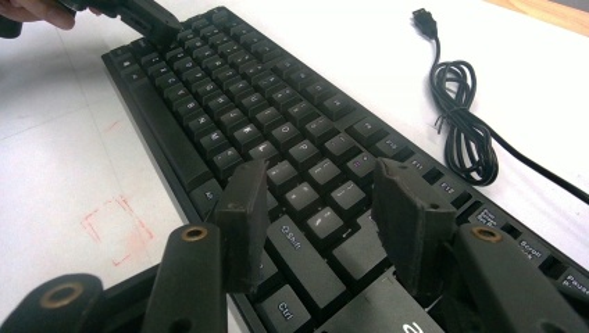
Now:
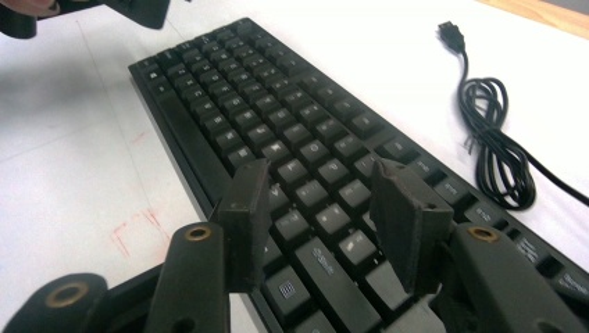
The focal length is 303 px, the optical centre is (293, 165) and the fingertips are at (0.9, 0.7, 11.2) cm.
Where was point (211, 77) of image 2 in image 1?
[185, 64]
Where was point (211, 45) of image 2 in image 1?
[186, 33]
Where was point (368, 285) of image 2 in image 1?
[336, 259]
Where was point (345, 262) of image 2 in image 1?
[312, 237]
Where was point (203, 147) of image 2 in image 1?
[176, 133]
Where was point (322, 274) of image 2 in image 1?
[290, 247]
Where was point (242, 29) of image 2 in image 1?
[217, 18]
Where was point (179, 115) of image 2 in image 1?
[152, 102]
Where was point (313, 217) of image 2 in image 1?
[282, 195]
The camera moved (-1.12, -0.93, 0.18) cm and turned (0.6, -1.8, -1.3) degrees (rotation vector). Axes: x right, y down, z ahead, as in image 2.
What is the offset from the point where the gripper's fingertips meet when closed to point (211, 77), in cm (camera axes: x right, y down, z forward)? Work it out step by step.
Same point in image 1: (185, 64)
Lens distortion: small
With the camera's turn undone = (185, 64) rotated by (-0.6, 1.8, 1.3) degrees = (198, 66)
Disparity in x = 198 - 211 = -13 px
Pixels from centre = 198 - 293 = -95 px
Depth = (focal length * move right - pixels from centre * move ahead) / disparity = (303 * (-1.12) - (-95) * 0.18) / (-13) = (-339.36 - (-17.1)) / (-13) = -322.26 / (-13) = 24.8 cm
Right of the camera = (x - centre x) * depth / focal length = (211 - 293) * 24.8 / 303 = -6.7 cm
Down from the camera = (y - centre y) * depth / focal length = (77 - 165) * 24.8 / 303 = -7.2 cm
Offset = (right, down, depth) - fingertips = (-6.7, -7.2, 24.8) - (0.9, 0.7, 11.2) = (-7.6, -7.9, 13.6) cm
If I closed now, would that point be between the fingertips? no
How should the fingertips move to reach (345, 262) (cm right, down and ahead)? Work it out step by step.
Same point in image 1: (312, 237)
Lens distortion: small
With the camera's turn undone = (312, 237) rotated by (-0.6, 1.8, 1.3) degrees = (320, 241)
Disparity in x = 320 - 345 = -25 px
Pixels from centre = 320 - 293 = 27 px
Depth = (focal length * move right - pixels from centre * move ahead) / disparity = (303 * (-1.12) - 27 * 0.18) / (-25) = (-339.36 - 4.86) / (-25) = -344.22 / (-25) = 13.8 cm
Right of the camera = (x - centre x) * depth / focal length = (345 - 293) * 13.8 / 303 = 2.4 cm
Down from the camera = (y - centre y) * depth / focal length = (262 - 165) * 13.8 / 303 = 4.4 cm
Offset = (right, down, depth) - fingertips = (2.4, 4.4, 13.8) - (0.9, 0.7, 11.2) = (1.5, 3.7, 2.6) cm
If I closed now, would that point be between the fingertips? no
